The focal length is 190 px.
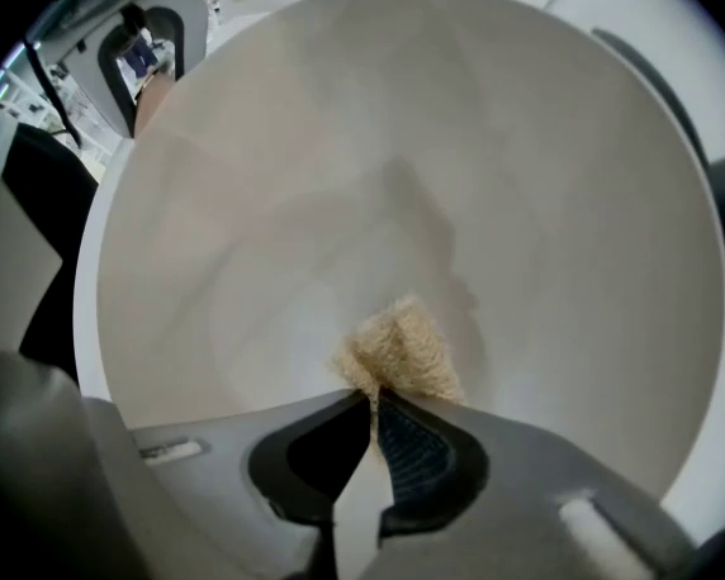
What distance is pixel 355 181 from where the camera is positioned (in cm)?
13.2

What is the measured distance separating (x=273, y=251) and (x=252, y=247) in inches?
0.74

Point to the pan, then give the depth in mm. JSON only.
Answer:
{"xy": [350, 184], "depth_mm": 132}

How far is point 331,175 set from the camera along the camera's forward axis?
133mm

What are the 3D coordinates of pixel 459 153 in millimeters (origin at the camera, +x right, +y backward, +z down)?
(79, -127, -114)

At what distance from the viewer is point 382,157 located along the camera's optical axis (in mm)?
130

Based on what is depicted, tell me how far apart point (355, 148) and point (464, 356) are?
0.179 meters

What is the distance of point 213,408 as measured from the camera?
13.9 centimetres

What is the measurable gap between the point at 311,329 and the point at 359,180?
114 millimetres

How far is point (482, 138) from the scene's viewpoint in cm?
12.7

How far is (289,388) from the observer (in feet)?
0.433

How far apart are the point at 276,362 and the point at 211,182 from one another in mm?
166

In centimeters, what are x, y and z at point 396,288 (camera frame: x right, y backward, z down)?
(2.2, -12.6, -0.1)

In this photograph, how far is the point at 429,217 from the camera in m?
0.127

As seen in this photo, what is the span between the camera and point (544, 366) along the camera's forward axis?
0.118 meters
